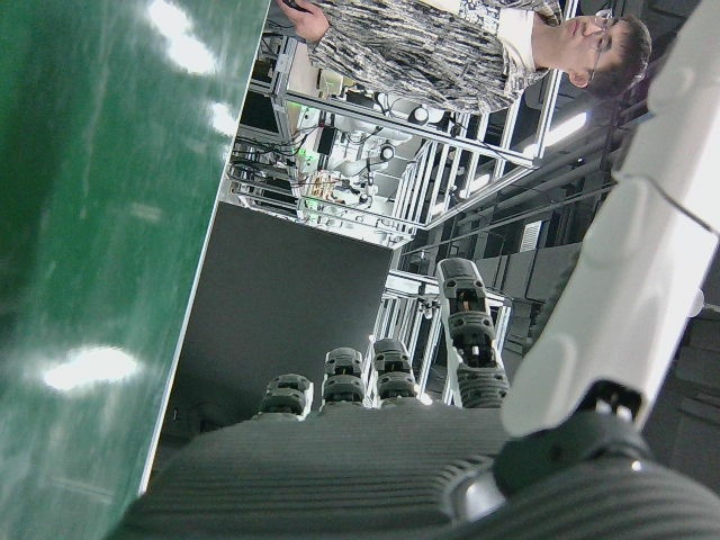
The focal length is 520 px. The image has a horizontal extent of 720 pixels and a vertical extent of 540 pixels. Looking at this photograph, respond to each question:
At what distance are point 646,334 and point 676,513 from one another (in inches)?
0.85

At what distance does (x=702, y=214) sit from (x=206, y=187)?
0.729 feet

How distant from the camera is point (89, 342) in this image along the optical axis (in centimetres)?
15.3

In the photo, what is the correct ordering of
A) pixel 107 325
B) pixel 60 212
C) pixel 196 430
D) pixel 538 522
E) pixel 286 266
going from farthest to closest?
1. pixel 196 430
2. pixel 286 266
3. pixel 107 325
4. pixel 60 212
5. pixel 538 522

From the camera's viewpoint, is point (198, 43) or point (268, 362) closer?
point (198, 43)

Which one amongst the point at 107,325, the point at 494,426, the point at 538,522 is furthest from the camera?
the point at 107,325

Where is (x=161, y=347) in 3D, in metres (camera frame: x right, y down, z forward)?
(-0.093, 0.034, 0.243)

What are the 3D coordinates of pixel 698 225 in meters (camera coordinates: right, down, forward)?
(0.046, -0.007, 0.071)

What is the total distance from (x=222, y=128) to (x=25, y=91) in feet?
0.556

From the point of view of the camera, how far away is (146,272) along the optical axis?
0.192 meters

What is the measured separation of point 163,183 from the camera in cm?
18.4

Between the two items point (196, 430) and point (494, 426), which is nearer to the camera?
point (494, 426)

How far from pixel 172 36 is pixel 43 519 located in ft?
0.481

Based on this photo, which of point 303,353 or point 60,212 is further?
point 303,353

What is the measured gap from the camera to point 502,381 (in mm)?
179

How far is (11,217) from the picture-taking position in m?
0.096

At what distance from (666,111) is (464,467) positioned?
0.061 meters

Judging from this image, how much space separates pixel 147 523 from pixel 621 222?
78mm

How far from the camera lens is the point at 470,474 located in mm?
78

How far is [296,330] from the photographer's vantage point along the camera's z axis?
594 mm

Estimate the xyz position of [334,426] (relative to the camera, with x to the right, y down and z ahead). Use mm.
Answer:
(-5, 26, 90)

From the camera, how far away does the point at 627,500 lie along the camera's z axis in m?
0.059

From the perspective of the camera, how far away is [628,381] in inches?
2.68
